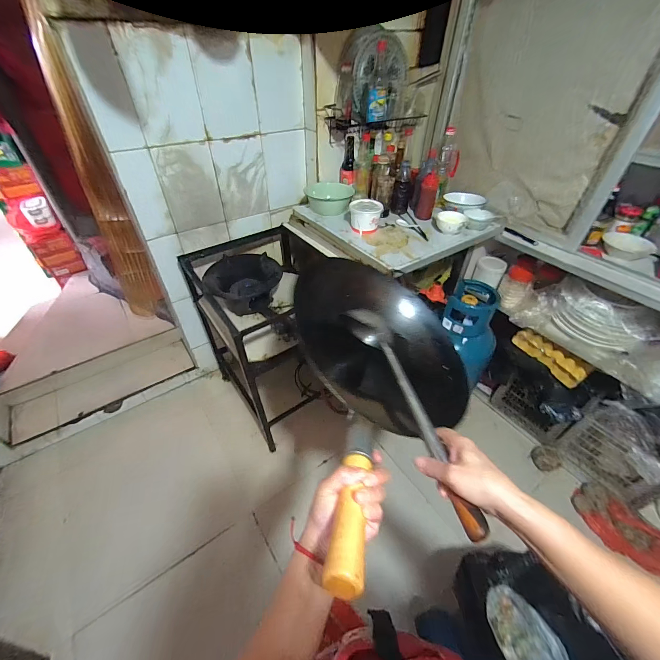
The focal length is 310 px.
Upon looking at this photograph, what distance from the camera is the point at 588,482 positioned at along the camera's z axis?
136.6 centimetres

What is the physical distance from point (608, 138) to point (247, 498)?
175.5cm

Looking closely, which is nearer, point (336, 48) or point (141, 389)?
point (336, 48)

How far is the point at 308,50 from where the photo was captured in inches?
43.49

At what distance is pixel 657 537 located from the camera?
116.2 centimetres

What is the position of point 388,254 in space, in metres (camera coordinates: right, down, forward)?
(0.196, -0.255, 1.050)

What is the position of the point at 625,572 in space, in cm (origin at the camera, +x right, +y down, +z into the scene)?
(25.2, 20.7, 26.6)

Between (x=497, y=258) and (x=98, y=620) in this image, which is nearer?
(x=98, y=620)

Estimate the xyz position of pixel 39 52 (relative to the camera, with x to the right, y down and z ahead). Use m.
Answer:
(-0.935, -0.892, 1.004)

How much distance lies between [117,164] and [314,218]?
26.39 inches

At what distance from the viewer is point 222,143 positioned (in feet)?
3.75

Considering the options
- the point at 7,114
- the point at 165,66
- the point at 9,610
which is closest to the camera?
the point at 165,66

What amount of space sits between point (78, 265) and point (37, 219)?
323mm

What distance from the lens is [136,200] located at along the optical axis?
108.4 centimetres

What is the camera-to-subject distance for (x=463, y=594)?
780 millimetres

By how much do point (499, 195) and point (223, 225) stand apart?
1.15 meters

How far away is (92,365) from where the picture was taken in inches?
63.93

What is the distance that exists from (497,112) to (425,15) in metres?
0.47

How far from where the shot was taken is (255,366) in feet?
3.41

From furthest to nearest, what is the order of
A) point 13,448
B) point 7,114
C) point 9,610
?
point 7,114 → point 13,448 → point 9,610

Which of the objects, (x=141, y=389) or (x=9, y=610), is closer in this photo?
(x=9, y=610)

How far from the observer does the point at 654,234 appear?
1.13 m

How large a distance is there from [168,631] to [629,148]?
204.5 cm
